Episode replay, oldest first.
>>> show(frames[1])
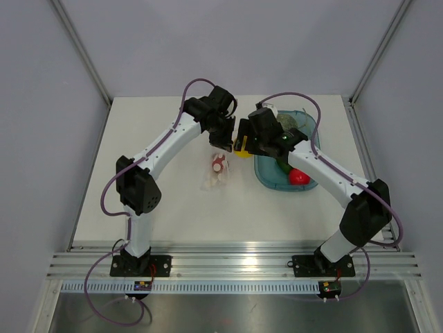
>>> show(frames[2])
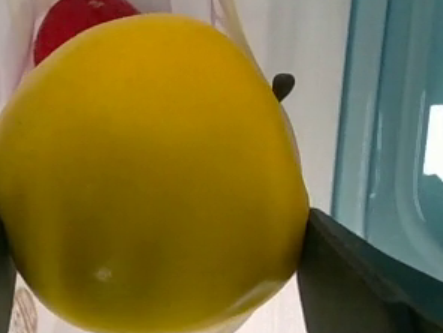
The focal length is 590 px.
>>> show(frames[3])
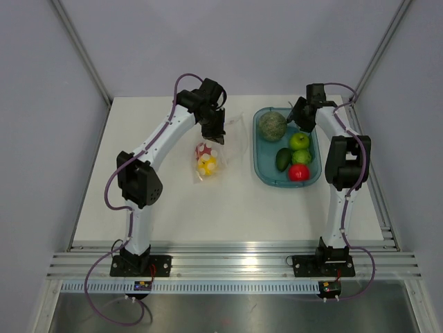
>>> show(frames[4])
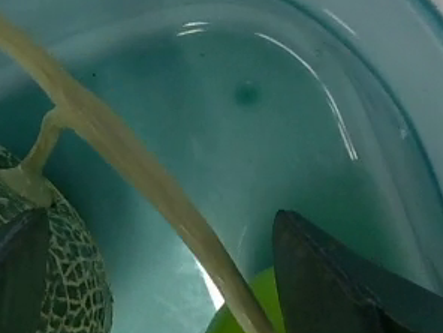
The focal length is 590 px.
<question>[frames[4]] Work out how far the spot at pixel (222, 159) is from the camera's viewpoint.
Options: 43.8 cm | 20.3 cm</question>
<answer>20.3 cm</answer>
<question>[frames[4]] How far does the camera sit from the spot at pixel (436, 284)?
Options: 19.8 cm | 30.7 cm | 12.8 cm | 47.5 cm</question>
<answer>19.8 cm</answer>
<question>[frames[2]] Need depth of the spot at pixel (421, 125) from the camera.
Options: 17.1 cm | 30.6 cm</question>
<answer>30.6 cm</answer>
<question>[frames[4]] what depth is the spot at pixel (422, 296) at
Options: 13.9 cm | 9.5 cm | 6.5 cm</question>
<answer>9.5 cm</answer>
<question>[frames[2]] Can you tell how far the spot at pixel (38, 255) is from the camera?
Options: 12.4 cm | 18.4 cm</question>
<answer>12.4 cm</answer>
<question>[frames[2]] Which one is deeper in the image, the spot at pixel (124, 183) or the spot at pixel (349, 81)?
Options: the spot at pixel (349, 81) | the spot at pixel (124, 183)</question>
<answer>the spot at pixel (349, 81)</answer>
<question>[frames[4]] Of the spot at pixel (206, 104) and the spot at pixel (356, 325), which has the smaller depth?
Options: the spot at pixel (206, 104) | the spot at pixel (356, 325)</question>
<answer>the spot at pixel (356, 325)</answer>
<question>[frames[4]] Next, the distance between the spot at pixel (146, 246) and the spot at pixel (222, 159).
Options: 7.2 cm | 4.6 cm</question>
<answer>4.6 cm</answer>
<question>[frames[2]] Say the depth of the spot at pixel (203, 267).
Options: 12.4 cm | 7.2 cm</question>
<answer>12.4 cm</answer>
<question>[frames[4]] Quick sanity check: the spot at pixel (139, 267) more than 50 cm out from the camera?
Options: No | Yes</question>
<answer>No</answer>
